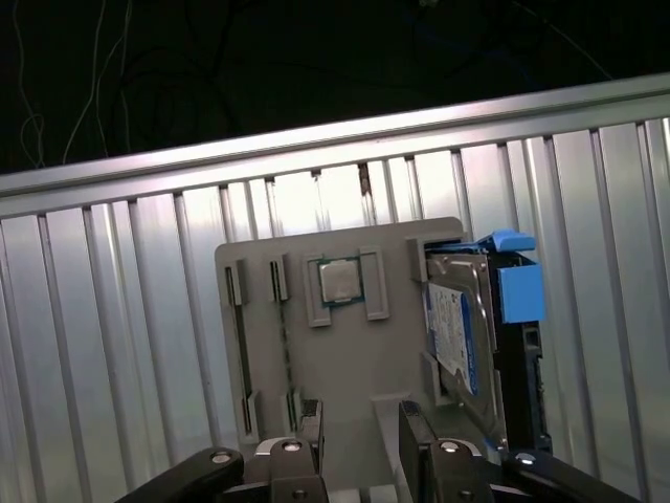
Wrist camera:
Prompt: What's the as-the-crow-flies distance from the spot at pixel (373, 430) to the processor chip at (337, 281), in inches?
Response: 5.1 in

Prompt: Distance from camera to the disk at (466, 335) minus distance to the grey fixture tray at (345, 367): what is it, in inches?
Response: -4.3 in

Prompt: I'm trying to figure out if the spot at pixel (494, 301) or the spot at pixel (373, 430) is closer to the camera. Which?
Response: the spot at pixel (494, 301)

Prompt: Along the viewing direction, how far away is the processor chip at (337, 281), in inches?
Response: 13.2 in

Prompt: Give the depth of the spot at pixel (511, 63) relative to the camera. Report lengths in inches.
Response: 39.3 in

